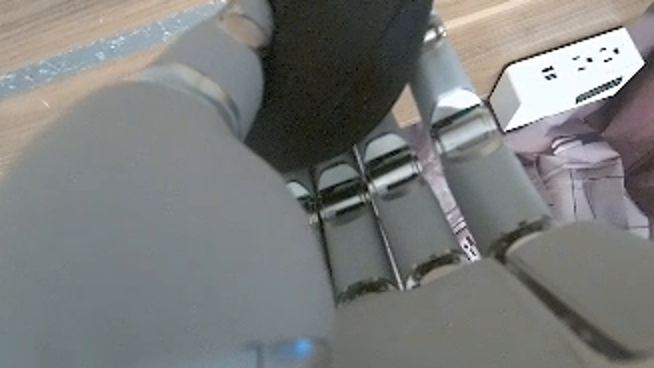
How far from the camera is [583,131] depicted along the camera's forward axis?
0.53 metres

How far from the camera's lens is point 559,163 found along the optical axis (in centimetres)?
51.2

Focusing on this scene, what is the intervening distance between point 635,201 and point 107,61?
1.766 ft

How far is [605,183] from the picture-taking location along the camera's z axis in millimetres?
494

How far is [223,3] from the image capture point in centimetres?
28.7

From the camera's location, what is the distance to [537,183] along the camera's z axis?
51.5cm

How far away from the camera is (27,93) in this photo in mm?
307

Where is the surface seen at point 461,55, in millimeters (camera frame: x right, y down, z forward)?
(130, -114, 431)

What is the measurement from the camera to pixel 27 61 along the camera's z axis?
11.15 inches

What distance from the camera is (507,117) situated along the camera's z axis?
509 millimetres

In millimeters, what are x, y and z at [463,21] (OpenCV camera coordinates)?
(117, -128, 383)

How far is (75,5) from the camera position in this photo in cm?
25.8

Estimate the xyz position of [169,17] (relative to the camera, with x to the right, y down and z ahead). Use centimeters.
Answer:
(-9.9, -9.6, 28.6)
